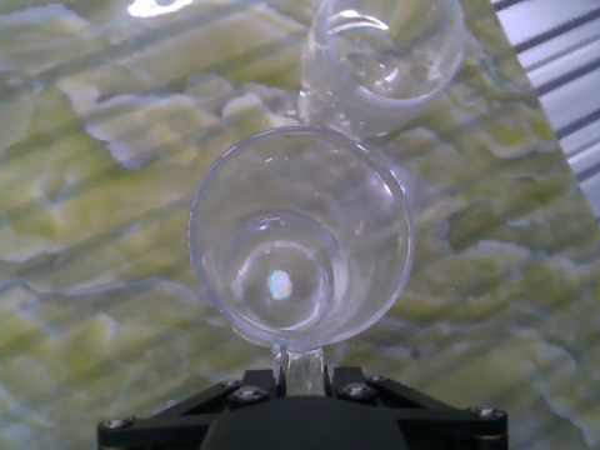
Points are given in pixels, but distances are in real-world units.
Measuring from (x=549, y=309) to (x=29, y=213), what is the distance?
0.391 m

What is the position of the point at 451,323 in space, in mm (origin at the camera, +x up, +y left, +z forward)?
(-75, -116, 430)

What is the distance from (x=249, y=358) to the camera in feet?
1.319

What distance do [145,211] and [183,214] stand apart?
2.6 cm

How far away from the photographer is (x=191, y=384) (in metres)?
0.392

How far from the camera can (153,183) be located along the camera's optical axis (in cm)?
40.2

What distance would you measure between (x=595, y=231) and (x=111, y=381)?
0.388 metres

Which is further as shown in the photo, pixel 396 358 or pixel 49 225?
pixel 396 358

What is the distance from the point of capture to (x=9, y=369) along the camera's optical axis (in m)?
0.376

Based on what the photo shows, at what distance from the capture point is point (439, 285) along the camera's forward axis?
431 millimetres

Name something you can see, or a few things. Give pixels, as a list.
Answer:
- held cup (300, 238)
- water (279, 286)

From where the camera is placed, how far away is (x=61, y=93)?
0.398m

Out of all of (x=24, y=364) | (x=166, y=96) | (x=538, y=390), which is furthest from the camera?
(x=538, y=390)

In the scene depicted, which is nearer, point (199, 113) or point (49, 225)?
point (49, 225)

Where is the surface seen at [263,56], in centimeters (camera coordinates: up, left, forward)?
(12.7, 2.8, 42.5)

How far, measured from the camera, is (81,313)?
38.6 cm

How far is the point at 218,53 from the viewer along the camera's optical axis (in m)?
0.420

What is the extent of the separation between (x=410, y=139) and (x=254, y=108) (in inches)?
4.86
